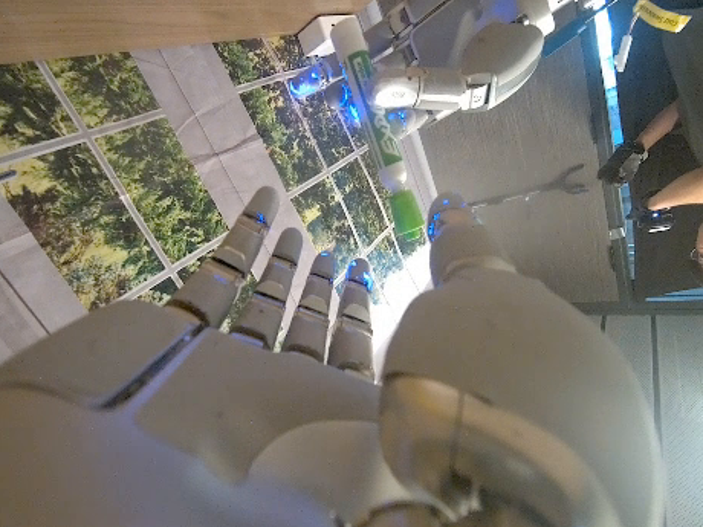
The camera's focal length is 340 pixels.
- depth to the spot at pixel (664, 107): 57.9 inches.
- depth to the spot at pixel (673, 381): 59.8 inches.
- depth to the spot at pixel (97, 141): 18.1 inches.
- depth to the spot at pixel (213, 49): 23.9 inches.
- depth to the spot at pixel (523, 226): 82.2 inches.
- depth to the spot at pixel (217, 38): 23.7 inches.
